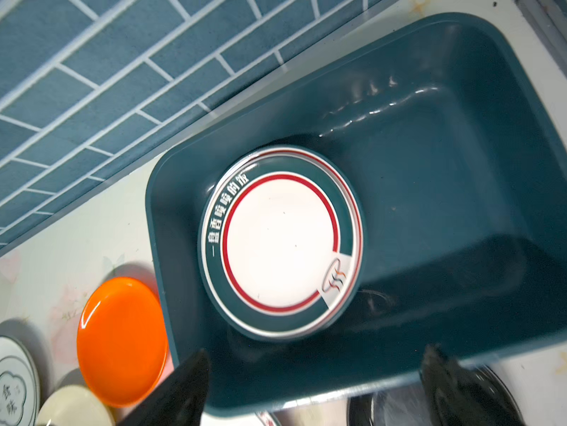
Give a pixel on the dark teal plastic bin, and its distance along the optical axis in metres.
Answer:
(481, 221), 0.213 metres

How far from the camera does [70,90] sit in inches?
11.48

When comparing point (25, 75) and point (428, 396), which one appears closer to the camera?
point (428, 396)

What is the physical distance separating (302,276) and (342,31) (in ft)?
0.959

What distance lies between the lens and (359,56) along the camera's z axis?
0.212 m

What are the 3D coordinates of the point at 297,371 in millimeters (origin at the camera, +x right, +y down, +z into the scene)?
(15, 145, 228)

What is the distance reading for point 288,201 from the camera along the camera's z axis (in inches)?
10.62

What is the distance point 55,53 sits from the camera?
25.7cm

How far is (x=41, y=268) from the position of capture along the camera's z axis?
0.435 meters

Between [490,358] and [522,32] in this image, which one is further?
[522,32]

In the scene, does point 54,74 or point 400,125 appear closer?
point 400,125

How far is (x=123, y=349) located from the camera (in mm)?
350

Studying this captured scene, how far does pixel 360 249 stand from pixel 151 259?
0.959ft

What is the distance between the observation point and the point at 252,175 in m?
0.285

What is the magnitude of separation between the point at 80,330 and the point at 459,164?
1.684 ft

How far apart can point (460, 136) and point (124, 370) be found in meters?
0.490

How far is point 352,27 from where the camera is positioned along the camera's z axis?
30.3cm

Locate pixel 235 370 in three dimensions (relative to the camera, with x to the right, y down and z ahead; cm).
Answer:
(-5.1, 16.3, 26.6)
